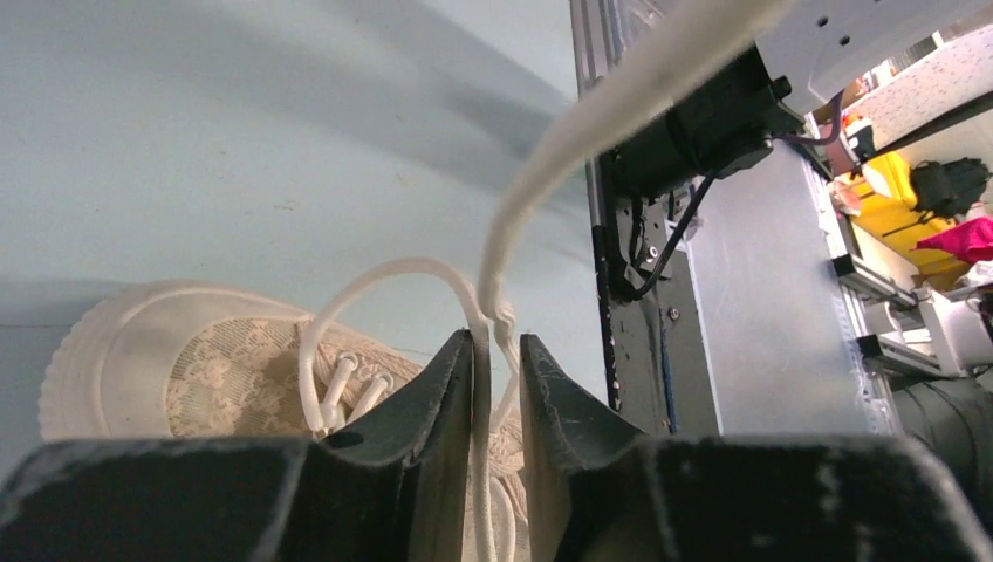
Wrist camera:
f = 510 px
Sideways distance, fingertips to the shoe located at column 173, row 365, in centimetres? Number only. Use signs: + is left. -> 10.7
